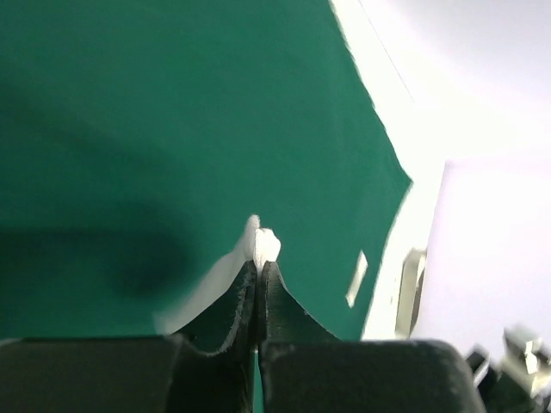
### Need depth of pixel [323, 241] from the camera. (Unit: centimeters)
Approx. 34.9 centimeters

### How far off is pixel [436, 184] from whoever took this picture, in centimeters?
Approx. 86.9 centimeters

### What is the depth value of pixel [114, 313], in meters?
Approx. 0.167 meters

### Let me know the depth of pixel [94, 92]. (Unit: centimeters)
Approx. 14.1 centimeters

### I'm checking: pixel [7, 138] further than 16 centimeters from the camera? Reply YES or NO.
NO

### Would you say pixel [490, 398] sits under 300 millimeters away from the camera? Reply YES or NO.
NO

